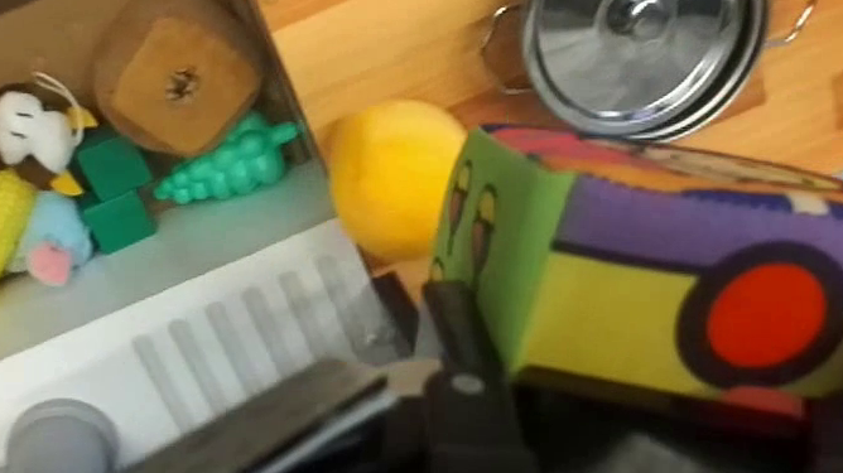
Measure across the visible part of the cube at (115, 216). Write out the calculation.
Physical size ≈ 3.1 cm
Edges: (88, 229), (144, 203)
Apparent size = √((144 - 88)² + (229 - 203)²) = 62 px
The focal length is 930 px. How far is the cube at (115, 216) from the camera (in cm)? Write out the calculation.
Depth = focal length · physical size / apparent size = 930 · 3.1 / 62 = 46.5 cm
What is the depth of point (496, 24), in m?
0.39
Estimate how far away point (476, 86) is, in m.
0.40
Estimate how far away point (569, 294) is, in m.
0.13
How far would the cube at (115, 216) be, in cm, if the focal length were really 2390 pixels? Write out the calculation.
Depth = focal length · physical size / apparent size = 2390 · 3.1 / 62 = 119.5 cm
